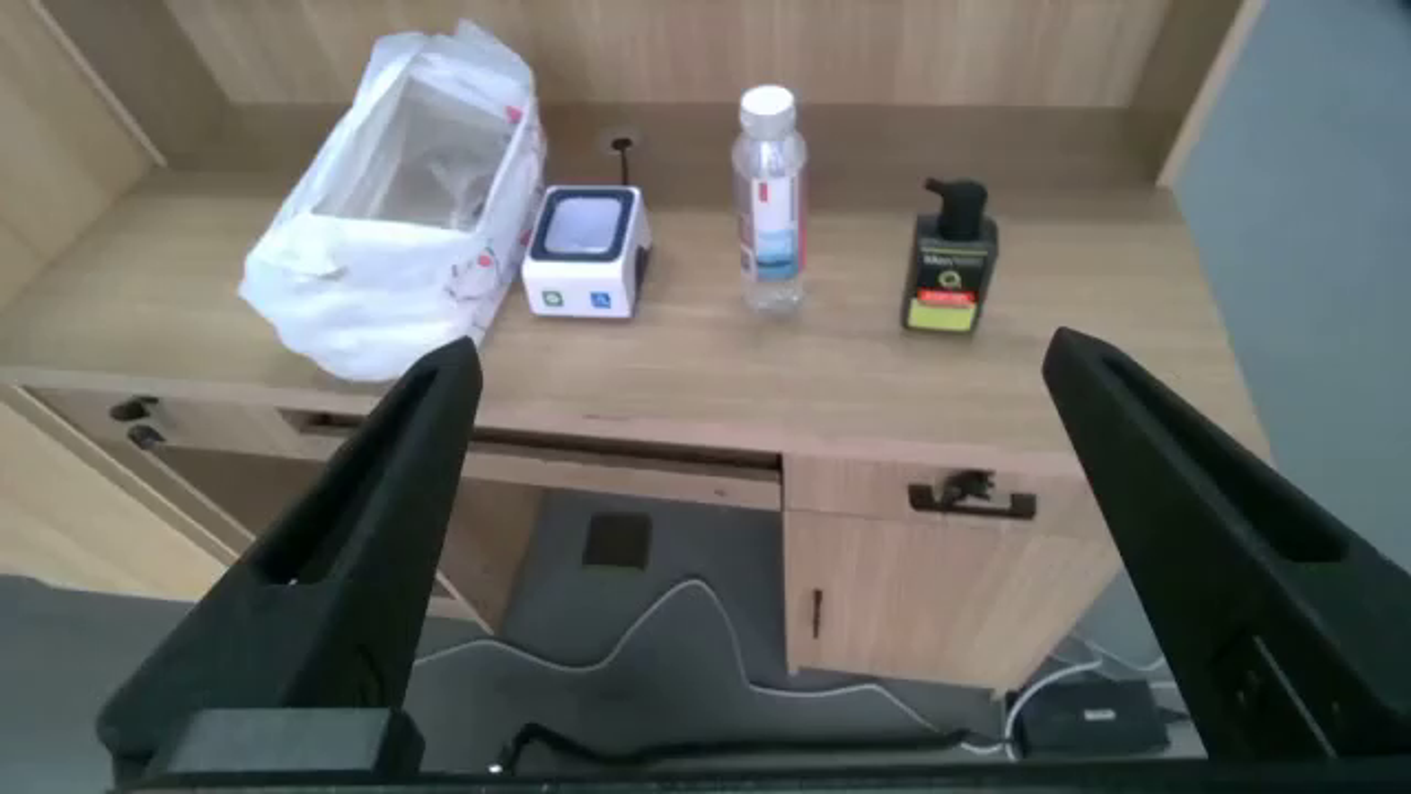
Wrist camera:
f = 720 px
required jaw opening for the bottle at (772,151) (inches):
2.0
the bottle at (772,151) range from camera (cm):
52.3
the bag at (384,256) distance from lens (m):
0.562
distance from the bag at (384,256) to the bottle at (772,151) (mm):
310
